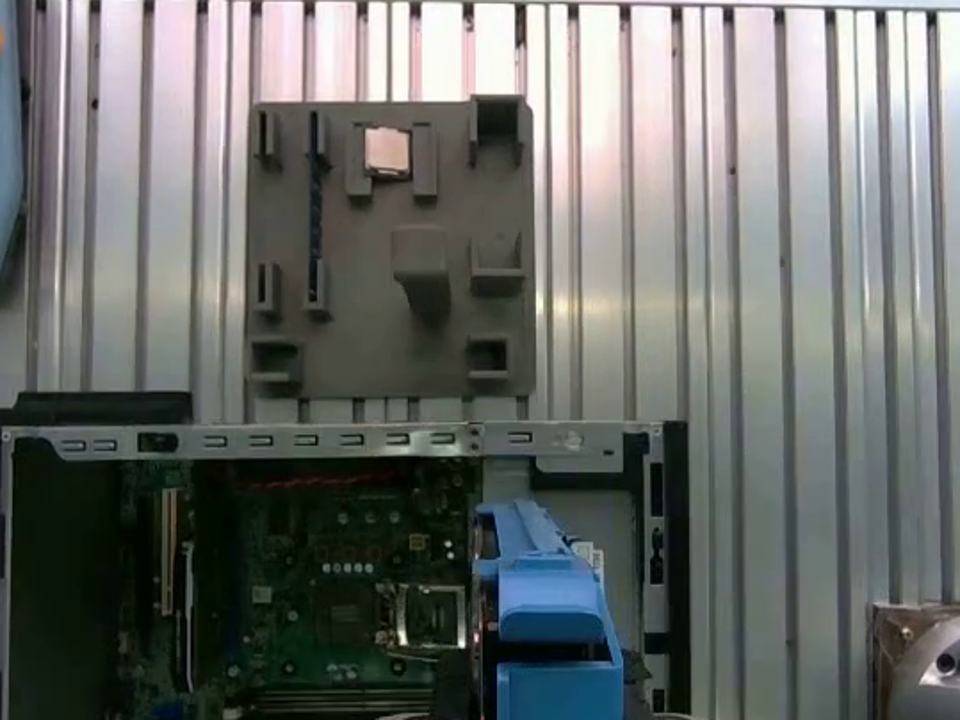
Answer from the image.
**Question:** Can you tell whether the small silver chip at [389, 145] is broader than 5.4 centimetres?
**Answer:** no

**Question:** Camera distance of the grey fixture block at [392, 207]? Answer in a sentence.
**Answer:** I'd say 51.5 centimetres.

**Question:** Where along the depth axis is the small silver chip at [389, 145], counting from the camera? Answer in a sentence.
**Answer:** The depth is 50.9 centimetres.

